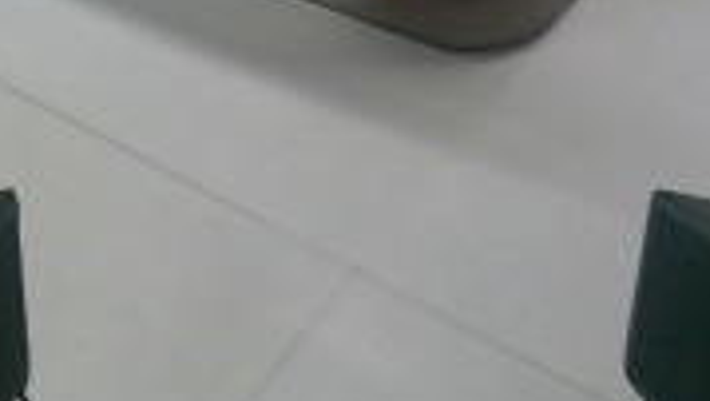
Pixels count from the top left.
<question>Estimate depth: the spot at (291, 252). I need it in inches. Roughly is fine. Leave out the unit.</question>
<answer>7</answer>
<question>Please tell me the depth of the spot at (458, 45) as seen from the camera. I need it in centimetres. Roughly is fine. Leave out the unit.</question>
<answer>21</answer>
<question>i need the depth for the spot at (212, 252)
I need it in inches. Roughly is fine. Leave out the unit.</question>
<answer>7</answer>
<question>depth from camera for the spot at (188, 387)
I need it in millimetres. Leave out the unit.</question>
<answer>168</answer>
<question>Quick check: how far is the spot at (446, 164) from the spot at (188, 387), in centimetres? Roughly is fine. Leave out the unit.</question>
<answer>7</answer>
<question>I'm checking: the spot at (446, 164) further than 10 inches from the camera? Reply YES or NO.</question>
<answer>NO</answer>
